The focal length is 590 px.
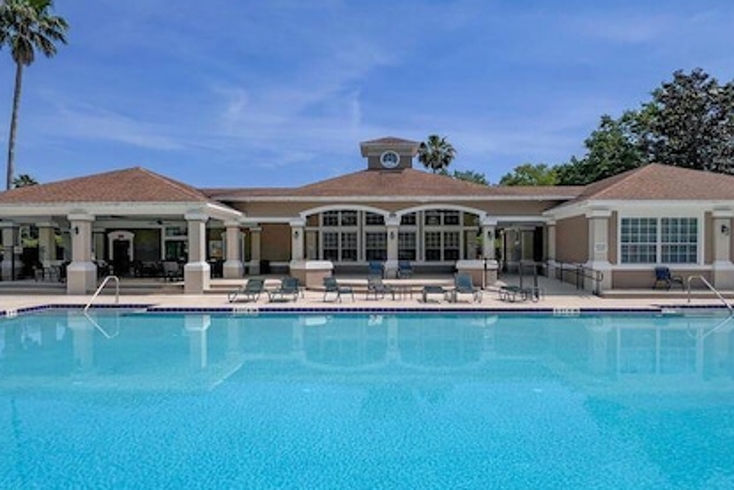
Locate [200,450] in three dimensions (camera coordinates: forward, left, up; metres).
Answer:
(7.14, 2.04, -2.52)

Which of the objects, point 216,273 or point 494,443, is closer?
point 494,443

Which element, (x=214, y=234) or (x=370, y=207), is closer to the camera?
(x=370, y=207)

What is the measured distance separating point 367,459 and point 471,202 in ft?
75.3

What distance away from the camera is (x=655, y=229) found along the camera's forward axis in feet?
76.2

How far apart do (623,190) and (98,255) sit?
84.9 ft

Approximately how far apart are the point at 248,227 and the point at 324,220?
3874 mm

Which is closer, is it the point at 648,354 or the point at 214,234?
the point at 648,354

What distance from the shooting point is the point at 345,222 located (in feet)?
99.2

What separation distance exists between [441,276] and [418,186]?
4.55 metres

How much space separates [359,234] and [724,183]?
16.3m

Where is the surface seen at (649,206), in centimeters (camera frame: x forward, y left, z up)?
(2271, -1082, 147)

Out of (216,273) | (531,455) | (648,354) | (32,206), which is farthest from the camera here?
(216,273)

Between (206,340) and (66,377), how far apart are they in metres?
4.29

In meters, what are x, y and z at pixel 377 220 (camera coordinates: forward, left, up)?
(29.91, -0.54, 1.22)

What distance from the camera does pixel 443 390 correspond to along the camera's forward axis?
10.1 metres

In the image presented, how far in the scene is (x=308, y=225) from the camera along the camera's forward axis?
30172mm

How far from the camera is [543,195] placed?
28.7 m

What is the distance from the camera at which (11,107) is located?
113ft

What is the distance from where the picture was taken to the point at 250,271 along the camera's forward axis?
29916 millimetres

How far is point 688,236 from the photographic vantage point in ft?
76.1

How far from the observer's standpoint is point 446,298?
21.6m

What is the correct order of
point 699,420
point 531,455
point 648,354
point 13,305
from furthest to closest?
point 13,305
point 648,354
point 699,420
point 531,455
